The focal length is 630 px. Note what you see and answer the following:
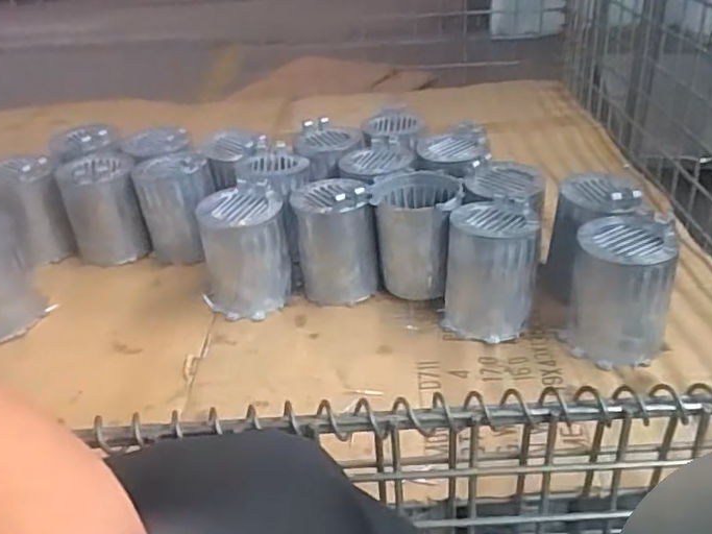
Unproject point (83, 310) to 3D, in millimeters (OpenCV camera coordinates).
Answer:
(-303, 48, 723)

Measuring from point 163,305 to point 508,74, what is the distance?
2.963ft

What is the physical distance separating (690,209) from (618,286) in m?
0.30

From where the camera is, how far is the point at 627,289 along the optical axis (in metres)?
0.52

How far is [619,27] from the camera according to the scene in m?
0.90

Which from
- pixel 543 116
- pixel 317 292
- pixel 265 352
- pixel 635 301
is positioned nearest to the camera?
pixel 635 301

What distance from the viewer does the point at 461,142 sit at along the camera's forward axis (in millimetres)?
731

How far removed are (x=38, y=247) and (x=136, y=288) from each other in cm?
15.4

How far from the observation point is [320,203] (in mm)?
651

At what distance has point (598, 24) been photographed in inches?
39.18

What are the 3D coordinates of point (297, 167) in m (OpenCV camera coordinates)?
(-0.069, -0.119, 0.754)

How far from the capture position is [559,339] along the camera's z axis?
23.71 inches

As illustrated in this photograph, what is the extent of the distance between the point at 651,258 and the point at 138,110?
3.502 feet

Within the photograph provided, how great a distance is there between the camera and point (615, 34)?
0.92 m

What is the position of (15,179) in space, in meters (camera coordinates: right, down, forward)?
(-0.393, -0.101, 0.752)

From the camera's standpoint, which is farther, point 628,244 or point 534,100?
point 534,100

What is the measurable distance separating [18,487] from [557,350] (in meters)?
0.46

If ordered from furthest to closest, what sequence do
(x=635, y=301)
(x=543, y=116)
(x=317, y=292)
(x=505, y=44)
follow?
(x=505, y=44) → (x=543, y=116) → (x=317, y=292) → (x=635, y=301)

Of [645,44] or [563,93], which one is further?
[563,93]

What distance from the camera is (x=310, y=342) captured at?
2.089 feet

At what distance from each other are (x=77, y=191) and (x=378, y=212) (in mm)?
359

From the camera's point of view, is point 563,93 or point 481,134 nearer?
point 481,134

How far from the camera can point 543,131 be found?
103.0 cm
